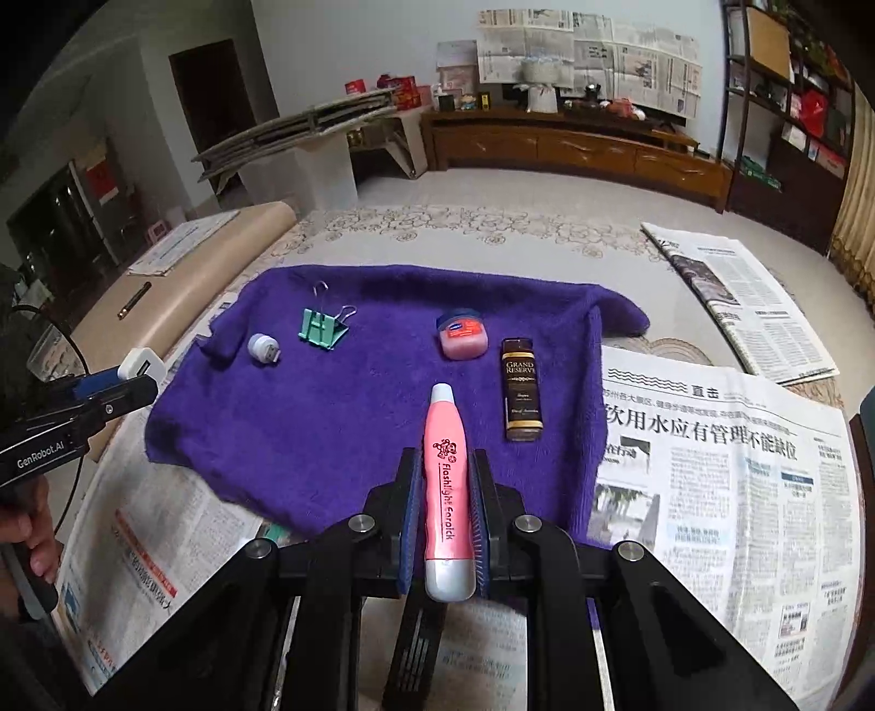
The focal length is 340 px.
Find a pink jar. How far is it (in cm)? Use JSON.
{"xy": [462, 335], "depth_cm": 23.7}
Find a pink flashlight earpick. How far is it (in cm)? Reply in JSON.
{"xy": [446, 482], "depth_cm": 11.2}
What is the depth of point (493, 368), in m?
0.235
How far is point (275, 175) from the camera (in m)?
1.202
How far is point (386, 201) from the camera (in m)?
1.578
